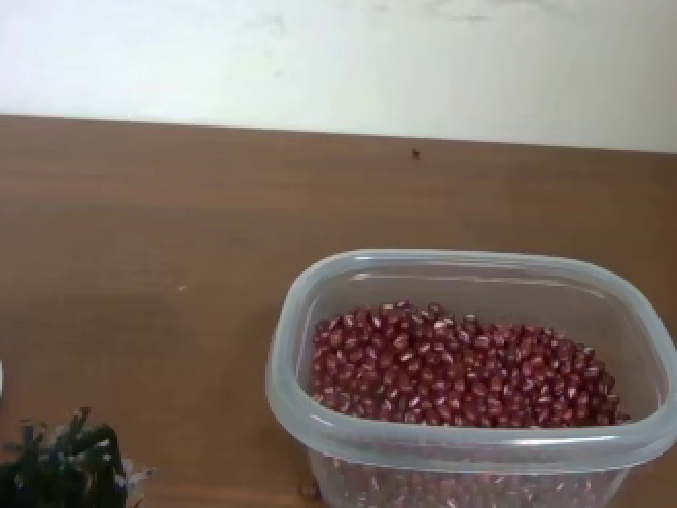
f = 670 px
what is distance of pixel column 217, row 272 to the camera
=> About 43.5 centimetres.
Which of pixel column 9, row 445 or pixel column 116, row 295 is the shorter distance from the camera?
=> Pixel column 9, row 445 is closer.
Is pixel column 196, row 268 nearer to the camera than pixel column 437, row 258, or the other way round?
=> Pixel column 437, row 258 sits closer.
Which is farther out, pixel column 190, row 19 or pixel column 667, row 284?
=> Pixel column 190, row 19 is deeper.
